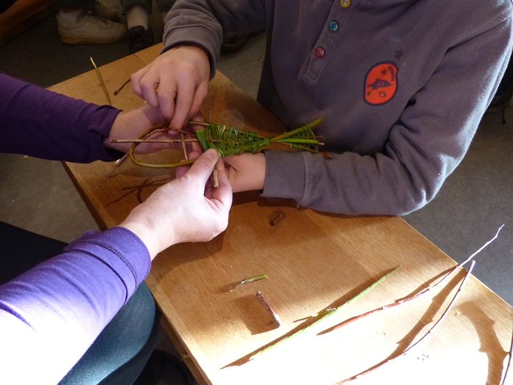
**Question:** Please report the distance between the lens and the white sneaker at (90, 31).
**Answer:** 161 cm

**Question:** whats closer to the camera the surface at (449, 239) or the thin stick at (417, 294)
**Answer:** The thin stick at (417, 294)

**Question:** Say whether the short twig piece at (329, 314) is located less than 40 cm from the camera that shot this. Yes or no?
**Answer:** No

